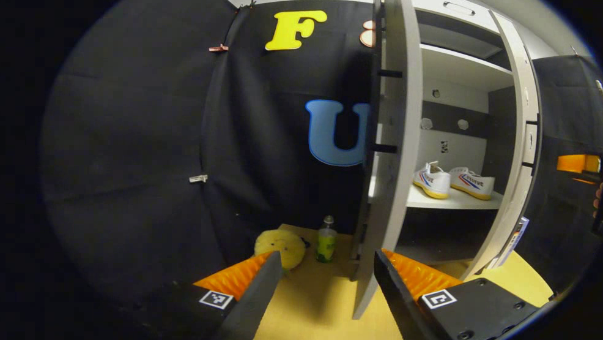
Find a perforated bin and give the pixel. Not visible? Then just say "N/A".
N/A
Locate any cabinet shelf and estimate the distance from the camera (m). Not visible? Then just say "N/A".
x=457, y=201, 0.381 metres
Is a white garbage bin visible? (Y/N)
N
